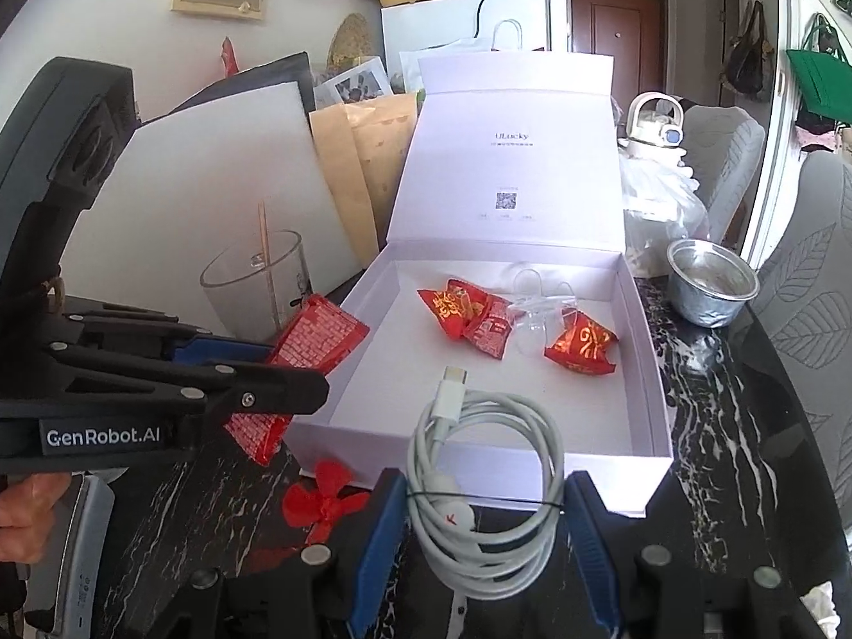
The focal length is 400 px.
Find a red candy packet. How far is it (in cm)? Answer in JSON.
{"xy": [580, 349], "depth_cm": 28.1}
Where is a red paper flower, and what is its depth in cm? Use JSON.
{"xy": [316, 508], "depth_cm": 19.3}
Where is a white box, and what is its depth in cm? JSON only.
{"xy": [509, 123], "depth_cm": 36.4}
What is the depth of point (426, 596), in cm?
18.5
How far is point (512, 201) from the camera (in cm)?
34.3
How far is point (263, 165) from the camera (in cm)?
29.7
